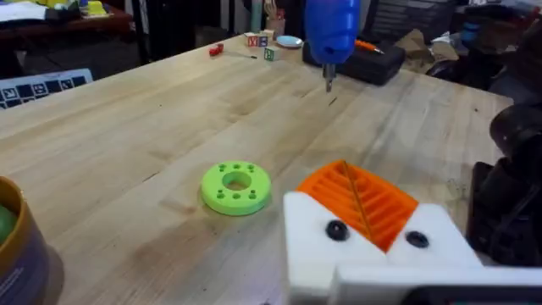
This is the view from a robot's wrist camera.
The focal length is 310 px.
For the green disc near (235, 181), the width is 3.4 in.
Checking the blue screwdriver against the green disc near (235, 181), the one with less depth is the blue screwdriver.
